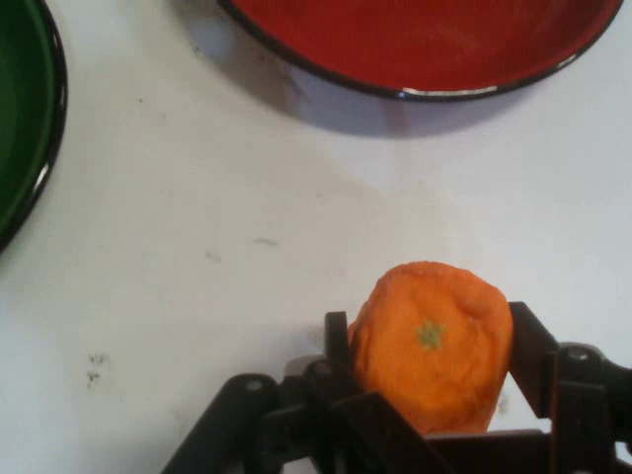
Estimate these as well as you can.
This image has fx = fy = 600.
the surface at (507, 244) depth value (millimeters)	297
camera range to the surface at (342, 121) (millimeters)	304
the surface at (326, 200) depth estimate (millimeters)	291
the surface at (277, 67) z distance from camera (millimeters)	308
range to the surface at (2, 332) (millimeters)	254
